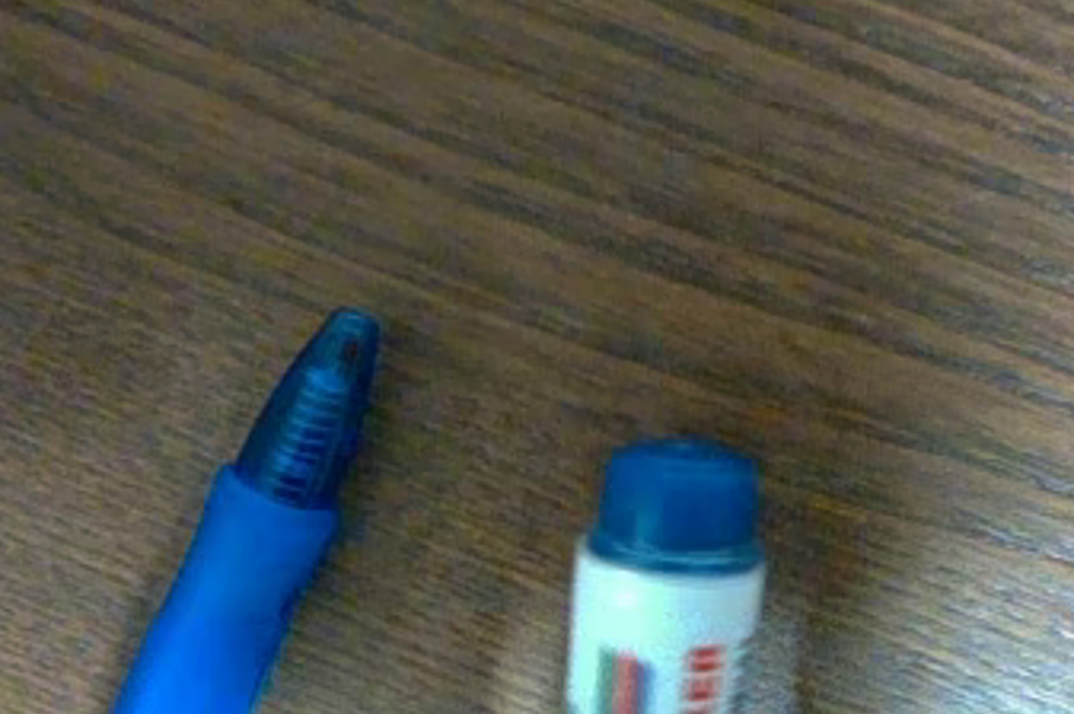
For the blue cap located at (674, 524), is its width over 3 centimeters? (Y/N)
N.

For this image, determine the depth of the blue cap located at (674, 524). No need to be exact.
The depth is 8 centimeters.

